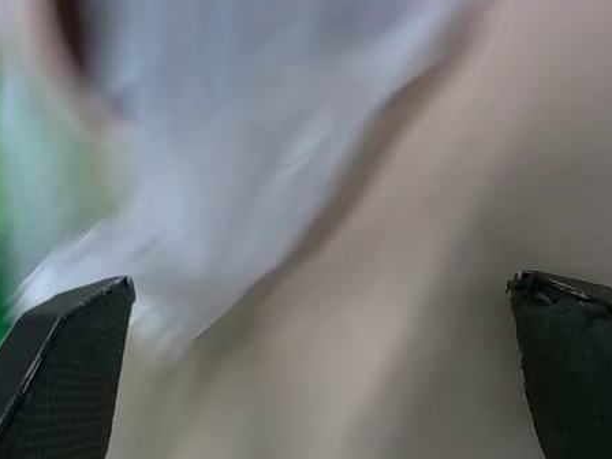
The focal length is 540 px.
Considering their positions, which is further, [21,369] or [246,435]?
[246,435]

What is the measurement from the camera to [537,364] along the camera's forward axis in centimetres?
8.8

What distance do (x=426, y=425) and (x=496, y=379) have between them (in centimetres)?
1.5

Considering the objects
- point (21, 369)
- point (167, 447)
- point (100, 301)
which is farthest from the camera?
point (167, 447)

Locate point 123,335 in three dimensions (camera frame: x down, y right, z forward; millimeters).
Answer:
(19, -33, 94)

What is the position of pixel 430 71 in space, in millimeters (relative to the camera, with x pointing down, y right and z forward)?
(-34, 27, 121)

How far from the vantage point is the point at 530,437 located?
9.0cm

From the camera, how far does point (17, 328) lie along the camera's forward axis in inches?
2.69

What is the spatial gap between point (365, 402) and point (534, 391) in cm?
3.1

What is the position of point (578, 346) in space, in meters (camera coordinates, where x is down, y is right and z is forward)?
(0.017, 0.039, 0.079)

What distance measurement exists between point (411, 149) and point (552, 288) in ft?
0.15

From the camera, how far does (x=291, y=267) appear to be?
0.400 ft

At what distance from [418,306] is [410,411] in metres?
0.02

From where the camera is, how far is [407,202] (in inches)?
4.56

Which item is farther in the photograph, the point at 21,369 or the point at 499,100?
the point at 499,100

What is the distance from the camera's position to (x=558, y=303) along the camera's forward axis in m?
0.08

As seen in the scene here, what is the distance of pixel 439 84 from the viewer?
0.12 meters

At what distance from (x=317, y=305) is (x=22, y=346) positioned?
0.213 feet

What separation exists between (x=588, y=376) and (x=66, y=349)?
72mm

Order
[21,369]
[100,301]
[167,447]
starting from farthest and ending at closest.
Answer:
[167,447]
[100,301]
[21,369]

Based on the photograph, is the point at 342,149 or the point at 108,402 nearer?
the point at 108,402

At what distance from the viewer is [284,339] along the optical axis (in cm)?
11.8

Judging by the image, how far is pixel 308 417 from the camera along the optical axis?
0.11 m
